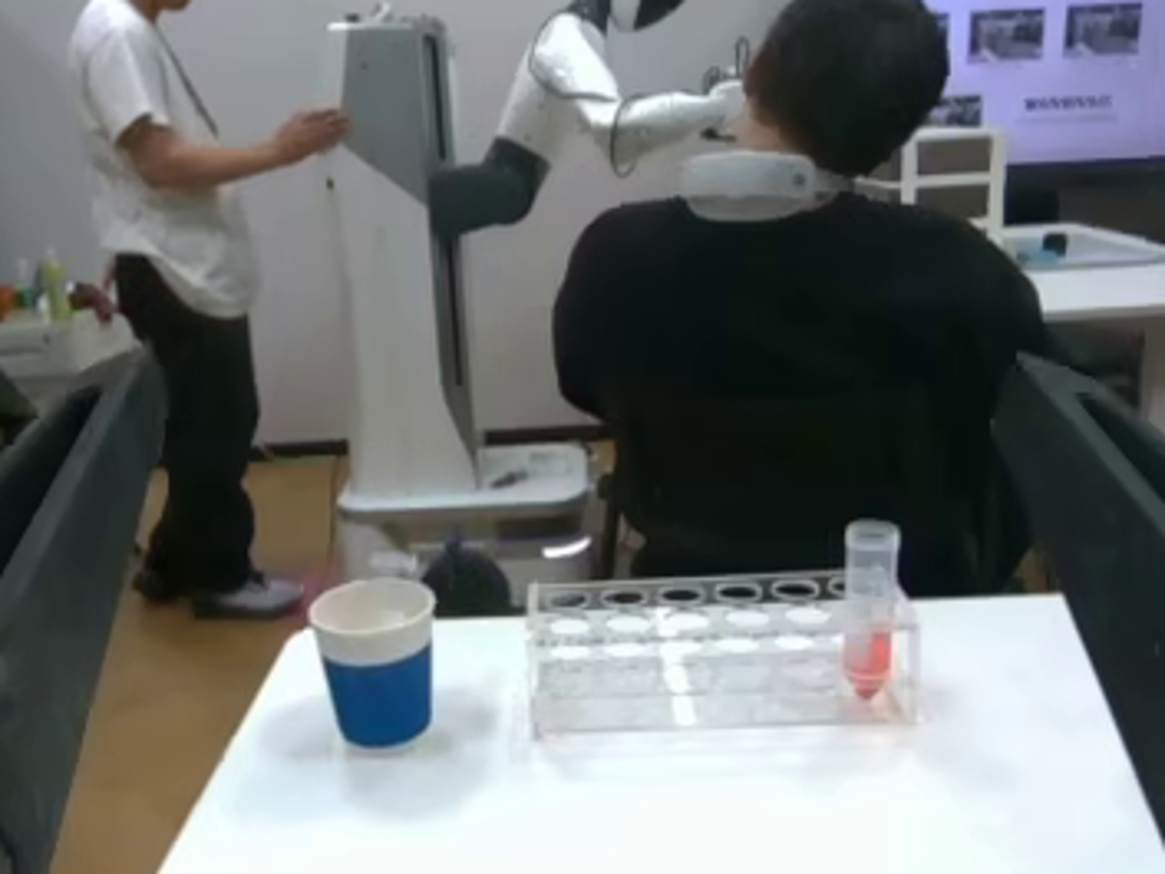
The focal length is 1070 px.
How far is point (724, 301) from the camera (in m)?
1.232
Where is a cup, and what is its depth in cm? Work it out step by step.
Pixel: (371, 618)
Edges: (371, 582), (371, 747)
Apparent size = 747 - 582 = 165 px
True size ≈ 10.3 cm
Depth = focal length × true size / apparent size = 1070 × 10.3 / 165 = 66.8 cm
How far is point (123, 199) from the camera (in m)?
2.116
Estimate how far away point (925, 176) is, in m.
2.184
